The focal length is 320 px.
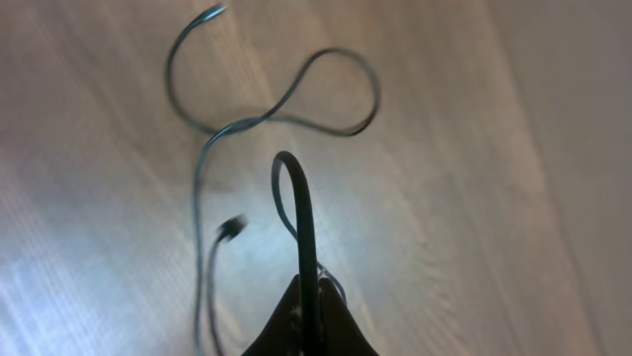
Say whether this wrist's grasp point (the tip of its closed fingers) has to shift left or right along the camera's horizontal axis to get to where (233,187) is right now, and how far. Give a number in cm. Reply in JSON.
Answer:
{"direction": "left", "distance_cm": 10.1}

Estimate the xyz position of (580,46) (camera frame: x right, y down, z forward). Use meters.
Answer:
(0.347, -0.173, 0.419)

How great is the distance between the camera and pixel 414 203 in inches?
18.44

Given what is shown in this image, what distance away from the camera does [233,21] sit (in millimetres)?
388

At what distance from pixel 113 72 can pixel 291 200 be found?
0.820 feet

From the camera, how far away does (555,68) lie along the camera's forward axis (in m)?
0.457

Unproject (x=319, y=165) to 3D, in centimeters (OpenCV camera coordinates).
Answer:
(0.3, -1.7, 42.5)

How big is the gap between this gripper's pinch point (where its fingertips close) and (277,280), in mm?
336

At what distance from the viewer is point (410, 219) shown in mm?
467

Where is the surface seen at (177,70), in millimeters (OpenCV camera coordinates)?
(-163, -125, 371)

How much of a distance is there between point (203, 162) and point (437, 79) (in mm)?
351

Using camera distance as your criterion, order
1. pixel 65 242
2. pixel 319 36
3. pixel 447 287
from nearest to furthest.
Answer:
pixel 65 242 < pixel 319 36 < pixel 447 287

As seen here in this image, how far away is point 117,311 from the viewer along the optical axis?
0.360m

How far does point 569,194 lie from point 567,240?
97 mm

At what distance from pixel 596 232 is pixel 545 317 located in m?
0.169

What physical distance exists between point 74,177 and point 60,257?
0.088m

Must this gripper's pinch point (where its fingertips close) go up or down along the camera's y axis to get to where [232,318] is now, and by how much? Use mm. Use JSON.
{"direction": "down", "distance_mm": 141}

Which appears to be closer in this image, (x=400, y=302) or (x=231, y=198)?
(x=231, y=198)

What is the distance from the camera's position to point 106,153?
0.353 metres

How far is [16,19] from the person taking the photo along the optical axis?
32.6cm

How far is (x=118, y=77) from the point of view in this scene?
354mm

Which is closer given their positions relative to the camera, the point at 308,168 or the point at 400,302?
the point at 308,168

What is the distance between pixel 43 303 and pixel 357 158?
1.301 ft

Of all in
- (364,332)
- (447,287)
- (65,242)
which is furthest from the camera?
(447,287)

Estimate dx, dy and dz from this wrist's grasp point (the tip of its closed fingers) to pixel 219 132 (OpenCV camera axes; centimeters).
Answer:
(-11.6, -9.0, 29.2)

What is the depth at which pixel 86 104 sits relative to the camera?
1.135ft

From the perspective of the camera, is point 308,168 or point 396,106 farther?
point 396,106
